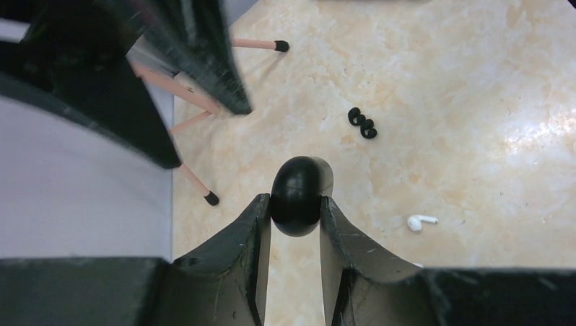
> Of the black oval charging case @ (297, 190) and the point at (518, 13), which one is farther from the camera?
the point at (518, 13)
> Of the point at (397, 235) and the point at (66, 238), which one is farther from the camera?
the point at (66, 238)
> Of the point at (574, 103) and the point at (406, 166), which one is farther from the camera?
the point at (406, 166)
> Of the point at (352, 210) and the point at (556, 71), which one is farther from the camera?
the point at (352, 210)
> In three-dimensional space, how far apart are the point at (518, 13) and the black oval charging case @ (297, 190)?
roughly 376mm
> need distance the point at (406, 166) to the point at (574, 103)
roughly 167mm
